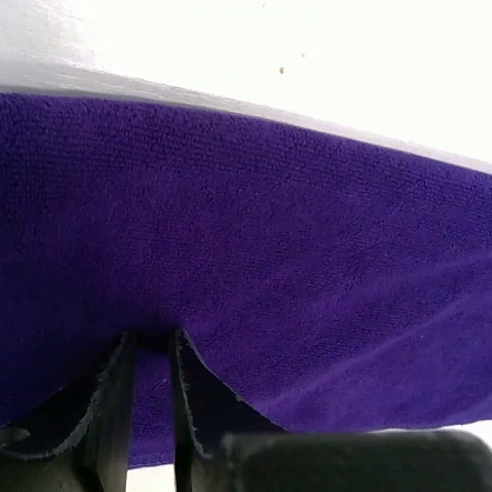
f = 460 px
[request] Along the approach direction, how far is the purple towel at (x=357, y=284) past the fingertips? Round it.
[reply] 2 centimeters.
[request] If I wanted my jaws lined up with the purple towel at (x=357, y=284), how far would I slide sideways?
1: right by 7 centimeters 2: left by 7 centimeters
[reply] 1
